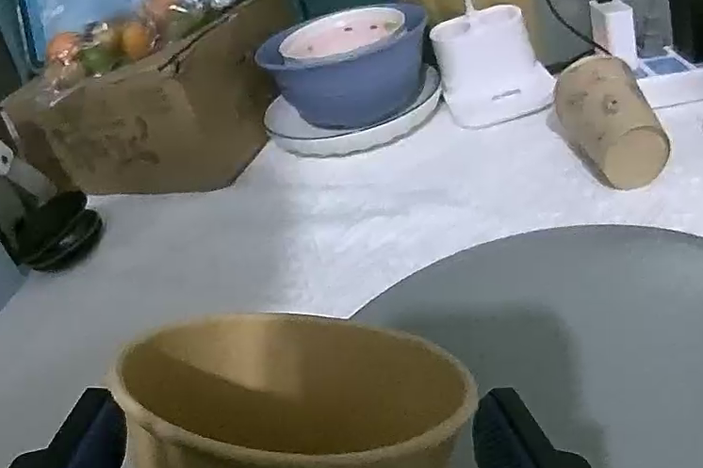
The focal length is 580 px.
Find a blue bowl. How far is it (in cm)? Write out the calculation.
Position in the image: (364, 88)
Opposite edges: (280, 89), (422, 53)
Apparent span = √((422 - 280)² + (89 - 53)²) = 146 px
True span ≈ 13.3 cm
Depth = focal length · true span / apparent span = 580 · 13.3 / 146 = 52.8 cm
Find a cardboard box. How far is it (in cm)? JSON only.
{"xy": [171, 122], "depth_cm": 50.3}
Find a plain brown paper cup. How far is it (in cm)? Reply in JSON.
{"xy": [259, 398], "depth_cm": 13.7}
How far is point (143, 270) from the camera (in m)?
0.470
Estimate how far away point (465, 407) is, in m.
0.098
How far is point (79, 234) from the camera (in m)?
0.513
